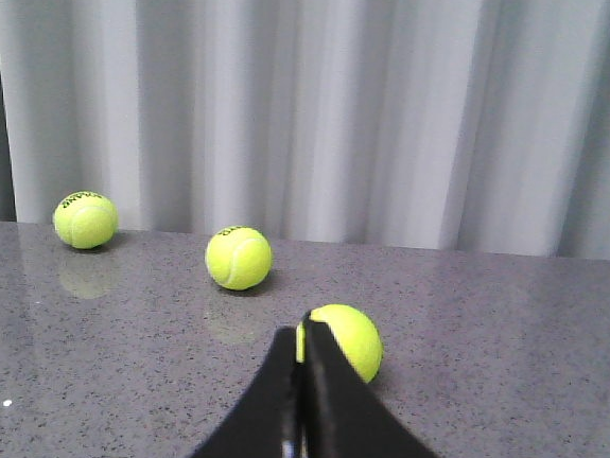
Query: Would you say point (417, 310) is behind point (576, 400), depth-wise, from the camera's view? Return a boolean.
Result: true
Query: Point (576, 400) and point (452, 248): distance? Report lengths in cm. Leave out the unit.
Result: 31.9
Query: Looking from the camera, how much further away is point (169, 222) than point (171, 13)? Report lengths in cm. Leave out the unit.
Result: 9.4
